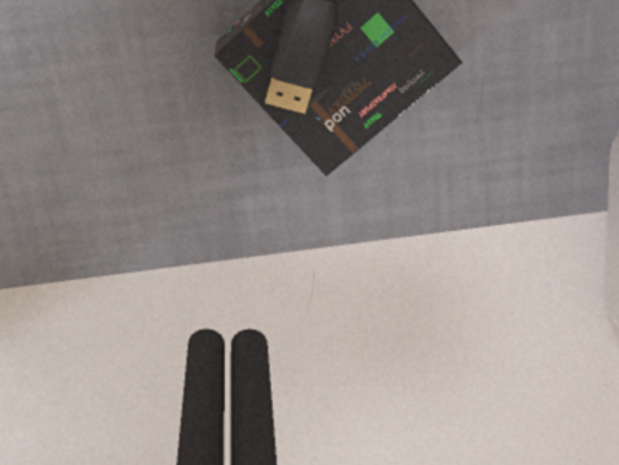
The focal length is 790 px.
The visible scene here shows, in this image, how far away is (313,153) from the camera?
283mm

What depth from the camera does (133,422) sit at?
0.36m

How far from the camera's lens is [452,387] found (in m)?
0.36

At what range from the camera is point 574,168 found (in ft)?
1.06

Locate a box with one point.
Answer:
[357,65]

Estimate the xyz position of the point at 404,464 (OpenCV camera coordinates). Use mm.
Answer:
(45, 110, 379)

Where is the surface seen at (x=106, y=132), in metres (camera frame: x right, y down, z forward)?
(-0.079, -0.039, 0.302)

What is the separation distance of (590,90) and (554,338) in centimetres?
11.1

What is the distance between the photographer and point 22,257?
32.1cm

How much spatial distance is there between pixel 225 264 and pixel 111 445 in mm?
108

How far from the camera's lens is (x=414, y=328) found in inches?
13.74

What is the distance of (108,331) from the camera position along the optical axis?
0.34 metres

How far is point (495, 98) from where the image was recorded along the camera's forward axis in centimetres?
30.9
